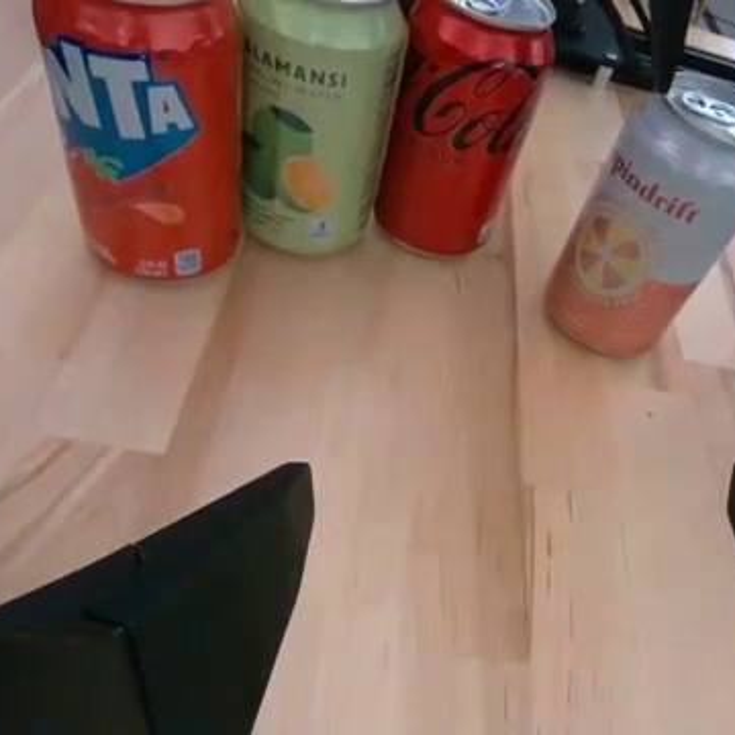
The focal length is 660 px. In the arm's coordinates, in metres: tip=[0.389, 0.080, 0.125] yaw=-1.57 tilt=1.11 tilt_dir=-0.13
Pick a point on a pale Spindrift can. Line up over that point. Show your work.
Pale Spindrift can: at (687, 174)
Spot straight below the gripper: (387, 714)
Error right in the picture ≈ 0.085 m
Error up in the picture ≈ 0.173 m
Picture right, in the arm's axes = (cos(yaw), sin(yaw)) = (cos(-1.57), sin(-1.57)) = (0.001, -1.000)
Picture up, in the arm's axes = (-sin(yaw), cos(yaw)) = (1.000, 0.001)
Move = error right · picture right + error up · picture up = 0.085 · (0.001, -1.000) + 0.173 · (1.000, 0.001) = (0.173, -0.085) m
Target = tip + move = (0.389, 0.080) + (0.173, -0.085) = (0.562, -0.005) m
Distance to move = √(0.173² + (-0.085)²) = 0.193 m
Lined up to begin with (within 0.02 m)? 0.193 ≥ 0.02, so no
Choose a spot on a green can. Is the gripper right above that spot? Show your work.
Green can: at (323, 43)
Spot straight below the gripper: (387, 714)
Error right in the picture ≈ -0.060 m
Error up in the picture ≈ 0.195 m
Picture right, in the arm's axes = (cos(yaw), sin(yaw)) = (cos(-1.57), sin(-1.57)) = (0.001, -1.000)
Picture up, in the arm's axes = (-sin(yaw), cos(yaw)) = (1.000, 0.001)
Move = error right · picture right + error up · picture up = -0.060 · (0.001, -1.000) + 0.195 · (1.000, 0.001) = (0.195, 0.060) m
Target = tip + move = (0.389, 0.080) + (0.195, 0.060) = (0.584, 0.140) m
Distance to move = √(0.195² + 0.060²) = 0.204 m
Lined up (within 0.02 m)? 0.204 ≥ 0.02, so no
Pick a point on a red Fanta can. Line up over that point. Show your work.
Red Fanta can: at (141, 54)
Spot straight below the gripper: (387, 714)
Error right in the picture ≈ -0.113 m
Error up in the picture ≈ 0.158 m
Picture right, in the arm's axes = (cos(yaw), sin(yaw)) = (cos(-1.57), sin(-1.57)) = (0.001, -1.000)
Picture up, in the arm's axes = (-sin(yaw), cos(yaw)) = (1.000, 0.001)
Move = error right · picture right + error up · picture up = -0.113 · (0.001, -1.000) + 0.158 · (1.000, 0.001) = (0.158, 0.113) m
Target = tip + move = (0.389, 0.080) + (0.158, 0.113) = (0.547, 0.193) m
Distance to move = √(0.158² + 0.113²) = 0.194 m
Lined up to begin with (within 0.02 m)? 0.194 ≥ 0.02, so no
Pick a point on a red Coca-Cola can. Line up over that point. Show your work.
Red Coca-Cola can: at (478, 62)
Spot straight below the gripper: (387, 714)
Error right in the picture ≈ -0.001 m
Error up in the picture ≈ 0.214 m
Picture right, in the arm's axes = (cos(yaw), sin(yaw)) = (cos(-1.57), sin(-1.57)) = (0.001, -1.000)
Picture up, in the arm's axes = (-sin(yaw), cos(yaw)) = (1.000, 0.001)
Move = error right · picture right + error up · picture up = -0.001 · (0.001, -1.000) + 0.214 · (1.000, 0.001) = (0.214, 0.001) m
Target = tip + move = (0.389, 0.080) + (0.214, 0.001) = (0.603, 0.081) m
Distance to move = √(0.214² + 0.001²) = 0.214 m
Lined up to begin with (within 0.02 m)? 0.214 ≥ 0.02, so no
